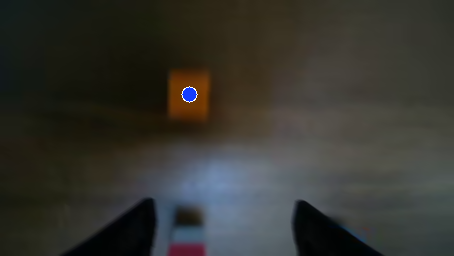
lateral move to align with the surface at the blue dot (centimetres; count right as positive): -2.6
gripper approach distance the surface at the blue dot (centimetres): 7.5
